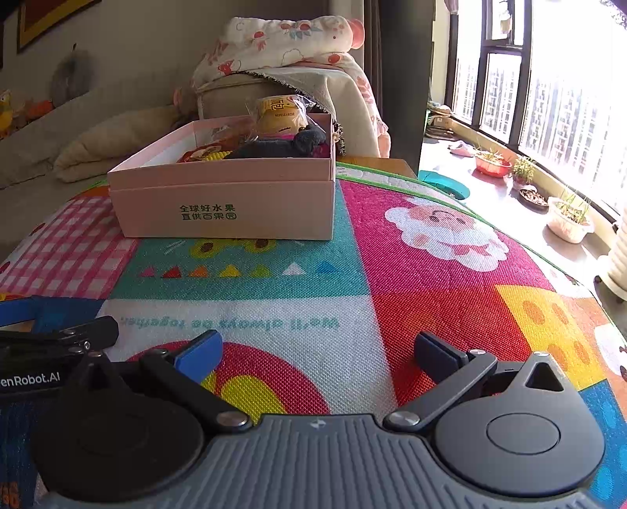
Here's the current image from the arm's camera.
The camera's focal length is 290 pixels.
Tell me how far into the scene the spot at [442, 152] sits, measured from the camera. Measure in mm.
2268 millimeters
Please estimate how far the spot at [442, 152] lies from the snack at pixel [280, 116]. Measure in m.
2.45 meters
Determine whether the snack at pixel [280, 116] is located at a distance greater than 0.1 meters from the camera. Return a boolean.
true
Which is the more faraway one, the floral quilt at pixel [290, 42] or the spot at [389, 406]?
the floral quilt at pixel [290, 42]
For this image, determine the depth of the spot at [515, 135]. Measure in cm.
194 centimeters
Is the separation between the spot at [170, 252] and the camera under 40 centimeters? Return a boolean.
true
